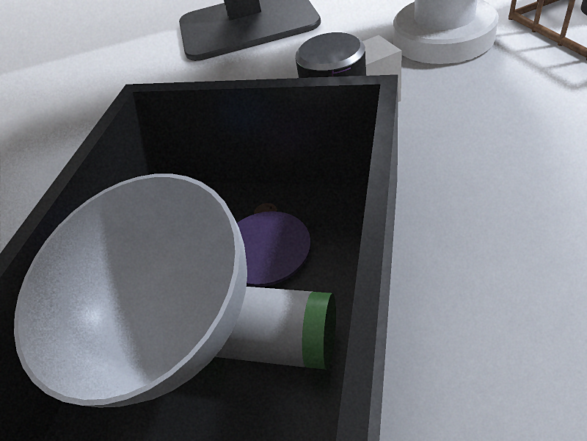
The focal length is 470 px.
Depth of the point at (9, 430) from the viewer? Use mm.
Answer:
Roughly 323 mm.
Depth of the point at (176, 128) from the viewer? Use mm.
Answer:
Roughly 473 mm.
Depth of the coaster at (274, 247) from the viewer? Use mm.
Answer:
Roughly 436 mm.
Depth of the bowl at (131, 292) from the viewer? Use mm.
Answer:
Roughly 362 mm.
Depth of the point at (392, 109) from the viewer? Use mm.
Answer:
Roughly 368 mm.
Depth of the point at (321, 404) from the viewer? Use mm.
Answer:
Roughly 340 mm.
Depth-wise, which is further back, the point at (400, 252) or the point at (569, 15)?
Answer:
The point at (569, 15).
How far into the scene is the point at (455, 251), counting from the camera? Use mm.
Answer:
Roughly 415 mm.
